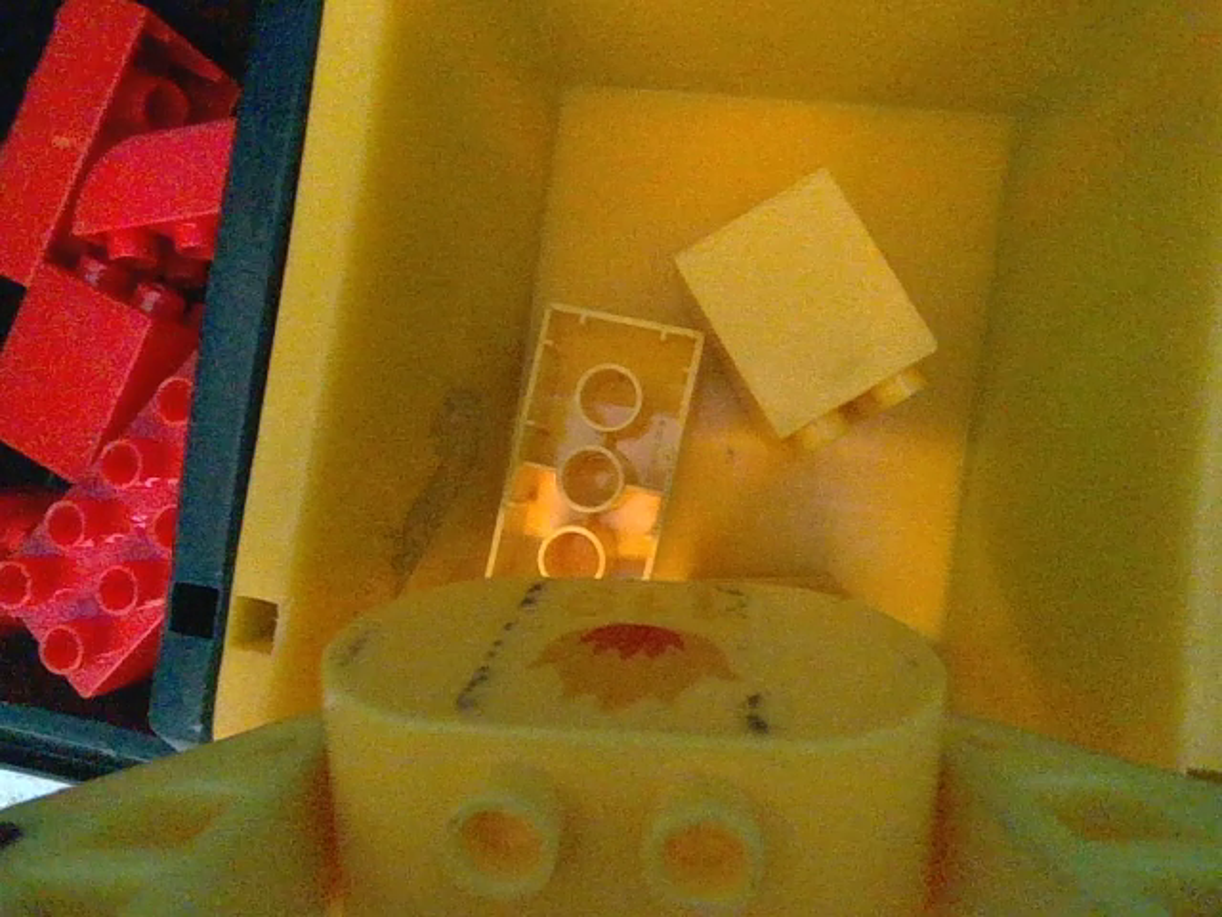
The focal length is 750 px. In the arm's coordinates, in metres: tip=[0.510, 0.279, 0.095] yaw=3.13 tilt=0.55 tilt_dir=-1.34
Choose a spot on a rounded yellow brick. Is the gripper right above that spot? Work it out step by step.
Rounded yellow brick: at (631, 726)
Spot straight below the gripper: (625, 743)
Offset right in the image ≈ 0.005 m
Offset up in the image ≈ 0.010 m
Image right, in the arm's axes = (cos(yaw), sin(yaw)) = (cos(3.13), sin(3.13)) = (-1.000, 0.012)
Image up, in the arm's axes = (-sin(yaw), cos(yaw)) = (-0.012, -1.000)
Move = offset right · image right + offset up · image up = 0.005 · (-1.000, 0.012) + 0.010 · (-0.012, -1.000) = (-0.005, -0.010) m
New position = tip + move = (0.510, 0.279) + (-0.005, -0.010) = (0.505, 0.269) m
Length of the move = √((-0.005)² + (-0.010)²) = 0.011 m
Lined up (within 0.02 m)? 0.011 < 0.02, so yes
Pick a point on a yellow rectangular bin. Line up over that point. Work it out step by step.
Yellow rectangular bin: at (401, 287)
Spot straight below the gripper: (625, 743)
Offset right in the image ≈ -0.034 m
Offset up in the image ≈ 0.062 m
Image right, in the arm's axes = (cos(yaw), sin(yaw)) = (cos(3.13), sin(3.13)) = (-1.000, 0.012)
Image up, in the arm's axes = (-sin(yaw), cos(yaw)) = (-0.012, -1.000)
Move = offset right · image right + offset up · image up = -0.034 · (-1.000, 0.012) + 0.062 · (-0.012, -1.000) = (0.033, -0.062) m
New position = tip + move = (0.510, 0.279) + (0.033, -0.062) = (0.543, 0.217) m
Length of the move = √(0.033² + (-0.062)²) = 0.070 m
Lined up before the move (within 0.02 m)? 0.070 ≥ 0.02, so no
